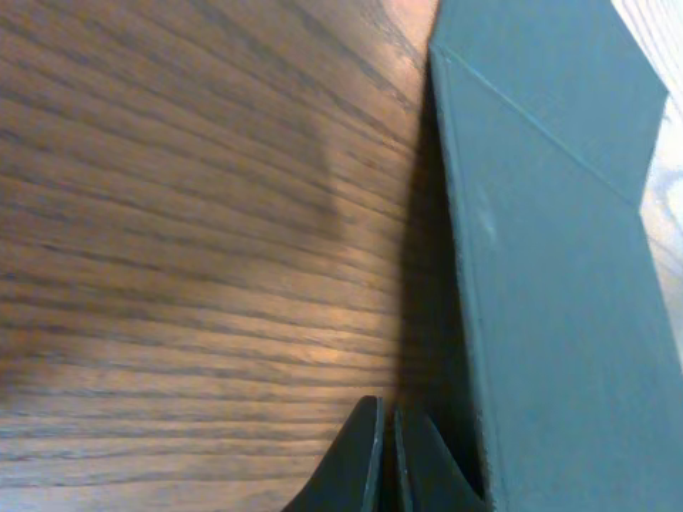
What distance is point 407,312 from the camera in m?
0.164

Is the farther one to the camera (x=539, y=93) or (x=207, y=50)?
(x=539, y=93)

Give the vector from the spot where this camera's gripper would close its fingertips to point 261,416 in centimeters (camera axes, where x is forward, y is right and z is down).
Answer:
(4.0, -3.1, 1.2)

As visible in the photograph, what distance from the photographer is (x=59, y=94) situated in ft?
0.310

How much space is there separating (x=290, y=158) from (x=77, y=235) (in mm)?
53

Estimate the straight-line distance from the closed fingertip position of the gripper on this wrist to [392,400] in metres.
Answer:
0.075

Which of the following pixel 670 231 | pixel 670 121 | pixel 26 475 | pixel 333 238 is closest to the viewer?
pixel 26 475

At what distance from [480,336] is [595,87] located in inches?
6.54

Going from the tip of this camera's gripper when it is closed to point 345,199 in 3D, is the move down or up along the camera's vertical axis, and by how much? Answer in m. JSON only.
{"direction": "up", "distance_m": 0.051}

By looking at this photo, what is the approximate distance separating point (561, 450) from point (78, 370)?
12.5 centimetres

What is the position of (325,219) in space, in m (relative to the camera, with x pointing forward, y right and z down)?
(0.137, -0.004, -0.011)

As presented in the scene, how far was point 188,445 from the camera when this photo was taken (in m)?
0.122

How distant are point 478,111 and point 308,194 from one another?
0.070 m

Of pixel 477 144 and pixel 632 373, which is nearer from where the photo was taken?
pixel 477 144

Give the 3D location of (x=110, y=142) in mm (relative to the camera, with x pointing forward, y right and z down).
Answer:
(101, -48, -24)

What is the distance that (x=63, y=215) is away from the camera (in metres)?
0.098

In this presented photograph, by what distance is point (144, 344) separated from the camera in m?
0.112

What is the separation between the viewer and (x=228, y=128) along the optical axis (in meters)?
0.115

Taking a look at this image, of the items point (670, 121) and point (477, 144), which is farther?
point (670, 121)

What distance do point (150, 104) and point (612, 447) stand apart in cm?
17.4

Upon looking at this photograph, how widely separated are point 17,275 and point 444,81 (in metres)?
0.127

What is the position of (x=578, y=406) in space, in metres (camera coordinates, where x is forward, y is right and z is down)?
(0.142, 0.077, 0.049)

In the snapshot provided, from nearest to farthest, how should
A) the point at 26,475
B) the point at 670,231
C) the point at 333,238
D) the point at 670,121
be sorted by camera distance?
the point at 26,475, the point at 333,238, the point at 670,121, the point at 670,231

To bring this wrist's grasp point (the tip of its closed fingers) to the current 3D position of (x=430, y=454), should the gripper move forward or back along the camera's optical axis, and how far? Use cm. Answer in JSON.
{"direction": "back", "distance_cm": 2.9}

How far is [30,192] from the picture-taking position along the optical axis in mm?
94

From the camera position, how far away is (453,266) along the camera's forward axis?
17.6cm

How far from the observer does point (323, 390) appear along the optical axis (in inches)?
5.78
